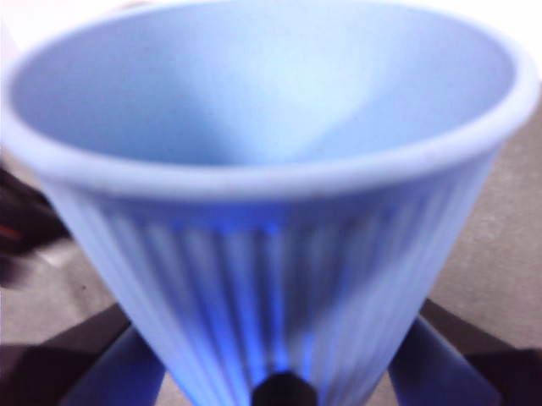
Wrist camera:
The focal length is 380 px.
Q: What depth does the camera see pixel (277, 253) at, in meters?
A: 0.053
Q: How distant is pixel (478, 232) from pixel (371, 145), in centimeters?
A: 40.6
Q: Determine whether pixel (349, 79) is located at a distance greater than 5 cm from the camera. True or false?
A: True.
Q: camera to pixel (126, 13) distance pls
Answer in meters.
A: 0.094
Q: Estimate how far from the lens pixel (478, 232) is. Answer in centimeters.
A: 45.0
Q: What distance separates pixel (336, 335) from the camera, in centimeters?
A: 6.7
